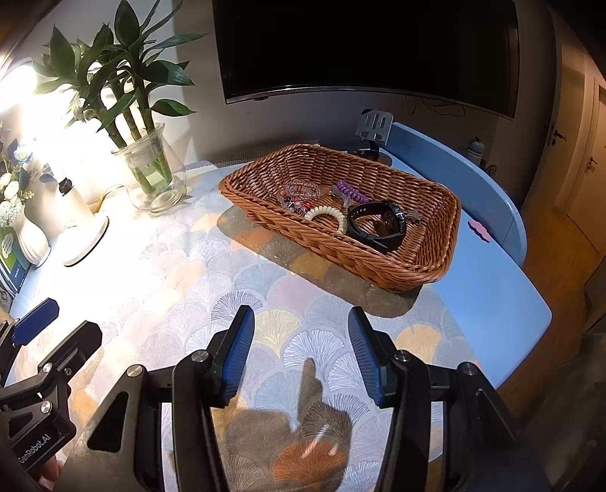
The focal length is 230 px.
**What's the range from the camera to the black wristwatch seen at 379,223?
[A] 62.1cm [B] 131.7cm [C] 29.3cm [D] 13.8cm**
[C]

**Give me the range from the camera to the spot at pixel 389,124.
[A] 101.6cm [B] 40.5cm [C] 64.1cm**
[B]

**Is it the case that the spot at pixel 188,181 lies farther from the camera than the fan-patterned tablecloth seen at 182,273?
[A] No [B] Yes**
[B]

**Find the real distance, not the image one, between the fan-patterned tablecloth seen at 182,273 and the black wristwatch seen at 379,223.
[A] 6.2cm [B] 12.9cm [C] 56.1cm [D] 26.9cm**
[D]

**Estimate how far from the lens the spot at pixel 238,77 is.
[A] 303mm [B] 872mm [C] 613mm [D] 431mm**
[A]

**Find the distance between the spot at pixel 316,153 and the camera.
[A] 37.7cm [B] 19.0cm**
[A]

